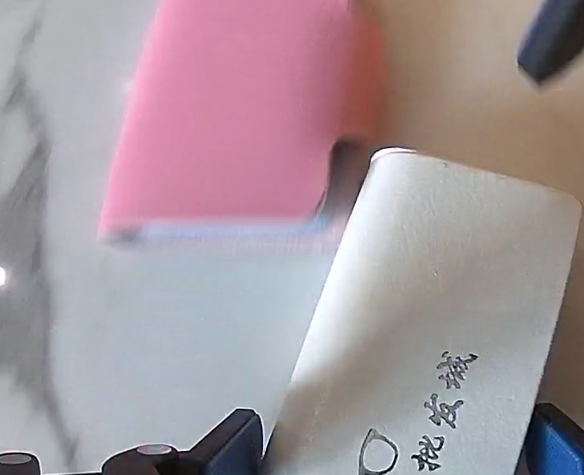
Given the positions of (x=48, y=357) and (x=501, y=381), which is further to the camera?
(x=48, y=357)

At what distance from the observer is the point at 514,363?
0.391 feet

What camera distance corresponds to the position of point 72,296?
0.189 m

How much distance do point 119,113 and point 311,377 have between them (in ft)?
0.414

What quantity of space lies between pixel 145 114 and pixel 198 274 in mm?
49

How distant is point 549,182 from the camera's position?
0.568 ft

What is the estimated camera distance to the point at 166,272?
186mm

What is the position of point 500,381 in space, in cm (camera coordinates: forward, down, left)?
(11.9, 2.8, -4.1)

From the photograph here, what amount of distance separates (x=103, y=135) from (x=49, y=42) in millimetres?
57

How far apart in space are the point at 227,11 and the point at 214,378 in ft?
0.362

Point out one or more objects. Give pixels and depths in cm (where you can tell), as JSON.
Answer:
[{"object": "pink card holder", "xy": [246, 95], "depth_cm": 17.7}, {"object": "long white glasses case", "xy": [439, 344]}]

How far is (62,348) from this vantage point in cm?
18.4

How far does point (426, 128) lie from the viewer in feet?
0.612

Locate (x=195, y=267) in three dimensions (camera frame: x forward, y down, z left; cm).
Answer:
(18.4, 0.8, 2.8)

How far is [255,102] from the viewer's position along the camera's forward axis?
0.576ft

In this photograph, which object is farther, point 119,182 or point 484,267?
point 119,182

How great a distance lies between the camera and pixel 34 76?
0.225 m
